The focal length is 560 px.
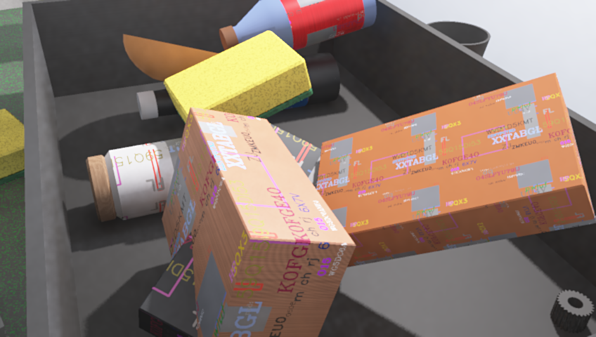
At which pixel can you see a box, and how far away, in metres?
(458, 175), 0.332 metres

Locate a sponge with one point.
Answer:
(243, 80)

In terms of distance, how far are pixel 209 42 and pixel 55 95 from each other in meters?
0.203

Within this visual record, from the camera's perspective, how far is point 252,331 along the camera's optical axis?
0.303 meters

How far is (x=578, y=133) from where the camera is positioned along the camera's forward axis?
429 millimetres

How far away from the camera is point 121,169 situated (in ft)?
1.516

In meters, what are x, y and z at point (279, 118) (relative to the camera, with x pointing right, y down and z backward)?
(-0.022, -0.060, -0.658)

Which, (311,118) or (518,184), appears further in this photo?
(311,118)

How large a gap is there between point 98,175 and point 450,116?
28.3 centimetres

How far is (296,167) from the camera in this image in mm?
365

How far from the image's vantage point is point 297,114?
26.31 inches

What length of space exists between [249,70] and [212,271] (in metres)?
0.226

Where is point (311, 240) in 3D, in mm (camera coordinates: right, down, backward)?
(7, 37, -287)

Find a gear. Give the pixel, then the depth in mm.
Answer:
(571, 311), 396 mm

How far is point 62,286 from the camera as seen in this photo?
34.0 centimetres

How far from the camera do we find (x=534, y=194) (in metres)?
0.297

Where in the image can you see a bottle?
(301, 21)

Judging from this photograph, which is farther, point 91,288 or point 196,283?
point 91,288

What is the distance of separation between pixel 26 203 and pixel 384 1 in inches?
18.82

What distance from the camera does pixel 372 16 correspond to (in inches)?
24.82

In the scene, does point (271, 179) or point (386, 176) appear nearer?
point (271, 179)
